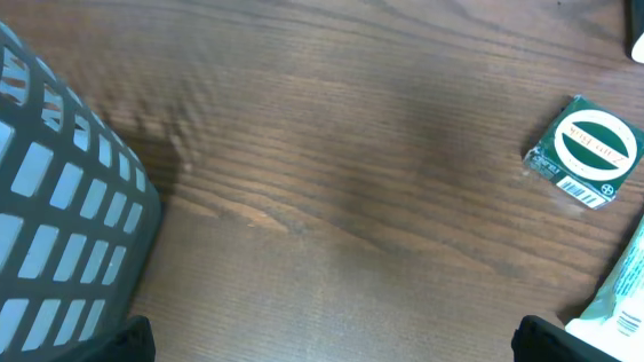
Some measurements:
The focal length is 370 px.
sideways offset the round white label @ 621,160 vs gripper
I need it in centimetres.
21.2 cm to the right
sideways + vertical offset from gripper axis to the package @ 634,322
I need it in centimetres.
21.5 cm to the right, then 11.5 cm down
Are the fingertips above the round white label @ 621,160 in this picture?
nope
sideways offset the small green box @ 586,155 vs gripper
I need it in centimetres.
18.9 cm to the right
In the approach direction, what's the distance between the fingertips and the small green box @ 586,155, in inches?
7.5 in
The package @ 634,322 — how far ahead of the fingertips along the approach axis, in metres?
0.128 m
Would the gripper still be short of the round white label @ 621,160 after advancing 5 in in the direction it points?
yep
